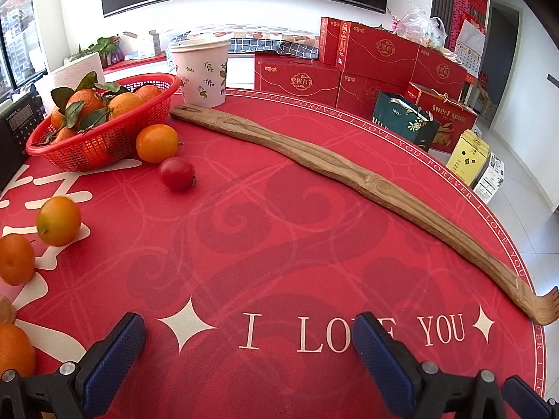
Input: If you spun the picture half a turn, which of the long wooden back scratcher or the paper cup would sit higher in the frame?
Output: the long wooden back scratcher
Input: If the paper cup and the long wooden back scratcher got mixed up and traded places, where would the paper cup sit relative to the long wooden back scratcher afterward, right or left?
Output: right
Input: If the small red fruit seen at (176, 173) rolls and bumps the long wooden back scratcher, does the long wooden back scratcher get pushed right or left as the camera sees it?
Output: right
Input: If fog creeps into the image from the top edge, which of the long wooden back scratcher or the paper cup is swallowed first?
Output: the paper cup
